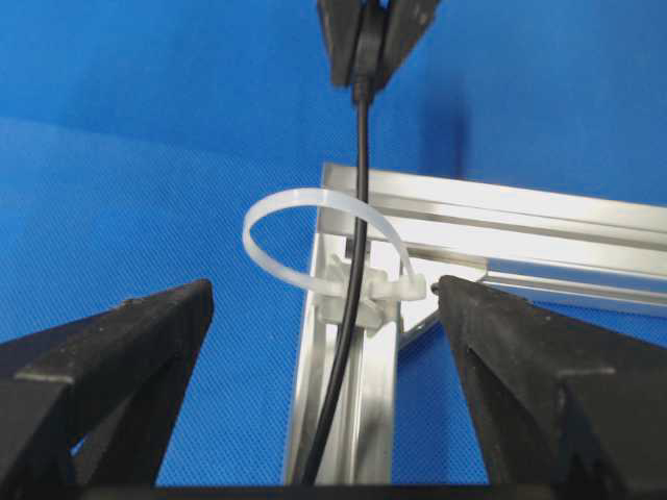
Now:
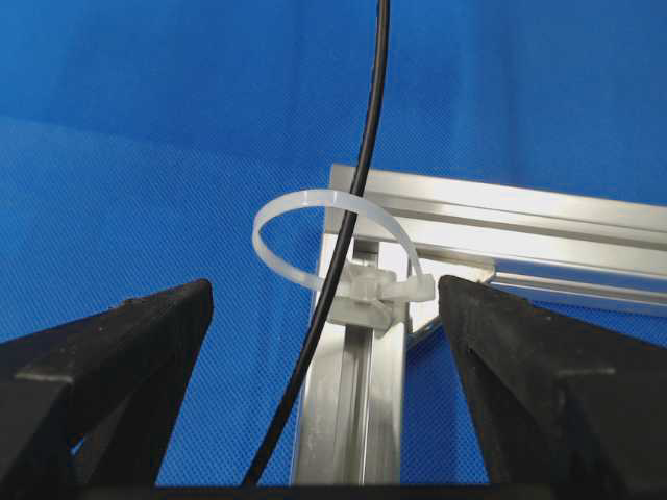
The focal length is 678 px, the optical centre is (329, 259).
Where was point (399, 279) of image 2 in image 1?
[391, 278]
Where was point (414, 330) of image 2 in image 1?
[406, 330]
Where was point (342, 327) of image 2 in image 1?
[334, 326]
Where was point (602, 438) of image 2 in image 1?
on the gripper
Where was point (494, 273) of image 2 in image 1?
[486, 272]
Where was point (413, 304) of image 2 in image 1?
[404, 303]
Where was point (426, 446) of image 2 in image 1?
[418, 445]
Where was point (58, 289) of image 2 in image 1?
[50, 288]
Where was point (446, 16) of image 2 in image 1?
[439, 16]
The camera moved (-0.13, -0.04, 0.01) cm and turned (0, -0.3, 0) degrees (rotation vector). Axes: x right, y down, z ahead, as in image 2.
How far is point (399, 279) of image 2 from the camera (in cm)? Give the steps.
Same point in image 1: (391, 278)
Lens distortion: small
Without the rotation = (391, 278) rotated by (0, 0.3, 0) degrees = (395, 278)
Shift in x = 395 - 399 = -4 px, too small to triangulate
Estimated depth ≈ 20.1 cm
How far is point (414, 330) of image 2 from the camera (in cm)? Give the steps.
Same point in image 1: (406, 330)
Lens distortion: small
Without the rotation = (406, 330) rotated by (0, 0.3, 0) degrees = (410, 330)
Shift in x = 410 - 414 = -4 px, too small to triangulate
Estimated depth ≈ 20.4 cm
